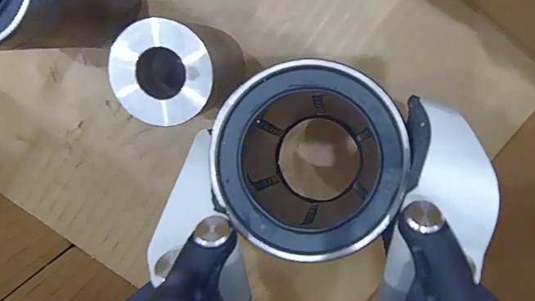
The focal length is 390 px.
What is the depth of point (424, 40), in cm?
17.6
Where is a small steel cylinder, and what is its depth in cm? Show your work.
Position in the image: (171, 71)
Edges: (164, 125), (184, 24)
Span in the image = sqrt((184 - 164)^2 + (125 - 24)^2) = 103 px
Real span ≈ 3.6 cm
Distance from the camera = focal length * real span / span in the image = 390 * 3.6 / 103 = 13.6 cm
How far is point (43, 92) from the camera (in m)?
0.189
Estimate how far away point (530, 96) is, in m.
0.179
